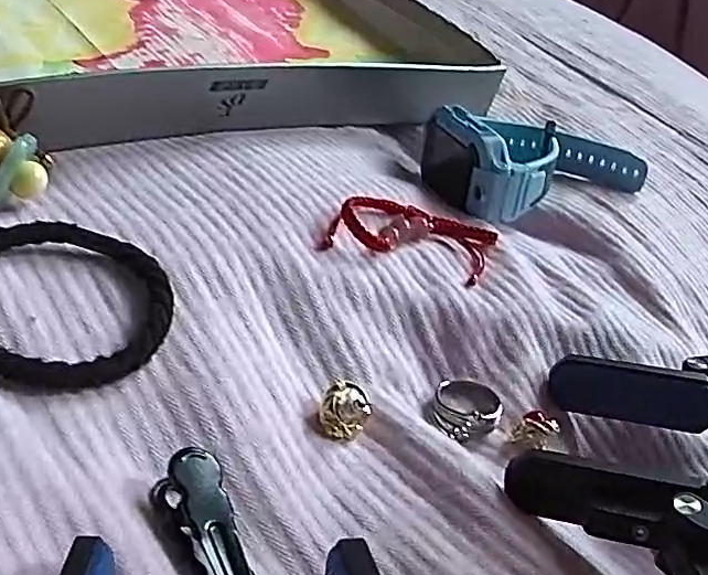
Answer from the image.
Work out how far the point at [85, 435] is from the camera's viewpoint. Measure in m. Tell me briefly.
The range from the camera to the point at [85, 435] is 0.131 m.
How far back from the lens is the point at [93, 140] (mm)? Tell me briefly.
Seen from the camera, the point at [93, 140] lies at a depth of 219 mm.
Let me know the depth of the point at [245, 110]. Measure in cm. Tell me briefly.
The point at [245, 110] lies at roughly 25.3 cm from the camera.
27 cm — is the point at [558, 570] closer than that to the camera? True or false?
True.
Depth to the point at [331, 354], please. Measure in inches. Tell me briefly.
From the viewpoint of this photo, the point at [331, 354] is 7.2 in away.
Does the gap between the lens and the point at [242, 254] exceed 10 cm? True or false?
True.
